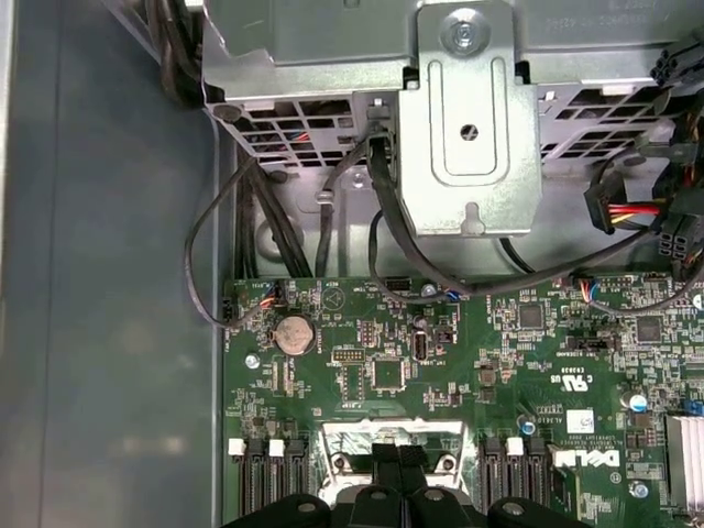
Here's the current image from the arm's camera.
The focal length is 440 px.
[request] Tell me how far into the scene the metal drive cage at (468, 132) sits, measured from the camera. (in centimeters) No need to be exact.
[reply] 15 centimeters
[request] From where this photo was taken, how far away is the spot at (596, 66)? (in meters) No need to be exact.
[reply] 0.15 meters
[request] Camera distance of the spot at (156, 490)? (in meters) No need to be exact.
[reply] 0.17 meters
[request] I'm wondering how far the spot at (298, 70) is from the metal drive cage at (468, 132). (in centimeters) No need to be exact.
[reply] 7 centimeters
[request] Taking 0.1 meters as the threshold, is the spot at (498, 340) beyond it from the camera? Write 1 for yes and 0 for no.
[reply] 1
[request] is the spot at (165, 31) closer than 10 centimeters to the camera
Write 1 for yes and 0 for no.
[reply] 0
